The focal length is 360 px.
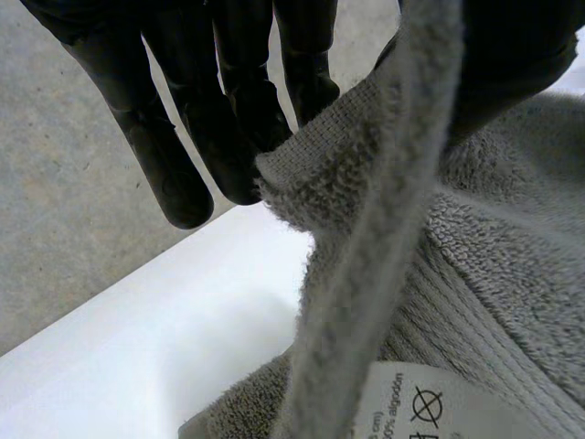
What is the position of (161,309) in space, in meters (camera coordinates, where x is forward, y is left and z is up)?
(0.390, 0.144, -0.095)

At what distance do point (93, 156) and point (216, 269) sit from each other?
0.743 ft

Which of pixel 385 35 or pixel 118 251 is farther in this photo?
pixel 385 35

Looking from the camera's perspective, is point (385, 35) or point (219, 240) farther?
point (385, 35)

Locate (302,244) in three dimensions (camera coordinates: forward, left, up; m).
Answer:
(0.371, -0.009, -0.023)

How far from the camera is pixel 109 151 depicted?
472mm

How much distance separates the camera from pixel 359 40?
0.65 meters

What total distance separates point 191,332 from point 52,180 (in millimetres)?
280

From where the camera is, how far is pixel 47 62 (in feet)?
1.40

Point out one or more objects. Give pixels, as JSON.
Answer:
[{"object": "white care label", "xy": [430, 406]}]

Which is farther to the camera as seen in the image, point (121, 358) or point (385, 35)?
point (385, 35)

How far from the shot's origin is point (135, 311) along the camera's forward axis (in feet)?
1.34

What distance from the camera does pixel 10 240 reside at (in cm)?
43.0

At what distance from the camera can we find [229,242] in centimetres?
45.6

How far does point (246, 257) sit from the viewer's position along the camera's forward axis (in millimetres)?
402

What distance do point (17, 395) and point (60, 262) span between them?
0.16 metres

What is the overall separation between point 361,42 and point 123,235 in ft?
1.73

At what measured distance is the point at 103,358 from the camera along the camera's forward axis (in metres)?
0.36
